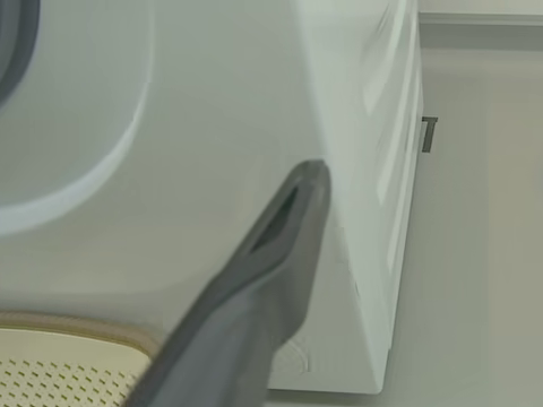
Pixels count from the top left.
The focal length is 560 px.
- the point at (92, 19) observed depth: 28.9 centimetres
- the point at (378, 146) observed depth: 41.7 centimetres
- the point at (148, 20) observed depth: 26.6 centimetres
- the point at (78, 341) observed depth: 46.1 centimetres
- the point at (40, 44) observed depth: 31.1 centimetres
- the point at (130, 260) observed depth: 40.5 centimetres
